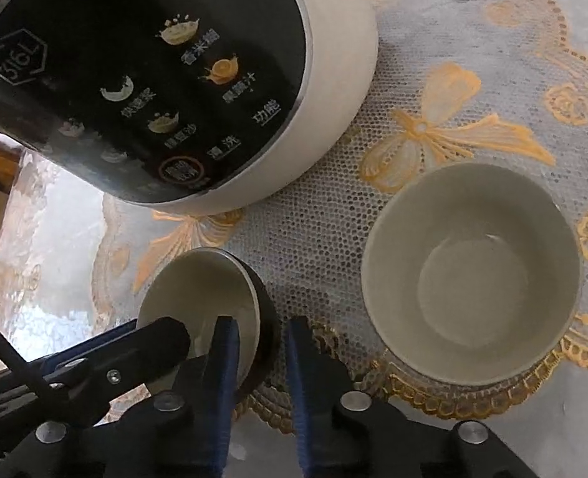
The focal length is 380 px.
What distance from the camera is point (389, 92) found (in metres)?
0.16

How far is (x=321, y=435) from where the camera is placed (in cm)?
7.4

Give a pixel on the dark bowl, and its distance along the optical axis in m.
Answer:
(209, 294), 0.147 m

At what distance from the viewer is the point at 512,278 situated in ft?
0.34

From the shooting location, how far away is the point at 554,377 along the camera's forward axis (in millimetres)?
95

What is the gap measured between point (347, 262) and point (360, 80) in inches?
2.74

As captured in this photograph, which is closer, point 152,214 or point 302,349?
point 302,349

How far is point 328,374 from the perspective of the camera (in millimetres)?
93

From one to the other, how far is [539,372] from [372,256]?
0.07m

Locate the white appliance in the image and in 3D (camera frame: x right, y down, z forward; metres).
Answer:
[112, 17], at (-0.042, -0.052, 0.072)

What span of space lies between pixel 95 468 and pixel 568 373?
13.0 centimetres

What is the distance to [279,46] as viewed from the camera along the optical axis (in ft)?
0.33

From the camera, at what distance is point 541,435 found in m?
0.09

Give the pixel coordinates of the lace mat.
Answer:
(480, 110)

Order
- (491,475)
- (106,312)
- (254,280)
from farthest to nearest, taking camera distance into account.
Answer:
(106,312)
(254,280)
(491,475)

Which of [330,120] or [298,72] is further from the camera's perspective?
[330,120]

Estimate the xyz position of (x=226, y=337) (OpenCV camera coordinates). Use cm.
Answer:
(-1.9, 2.8, 10.7)

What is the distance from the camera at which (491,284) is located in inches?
4.27

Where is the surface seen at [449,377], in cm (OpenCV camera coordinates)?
(3.8, 3.3, 8.3)

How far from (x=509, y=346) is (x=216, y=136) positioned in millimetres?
103
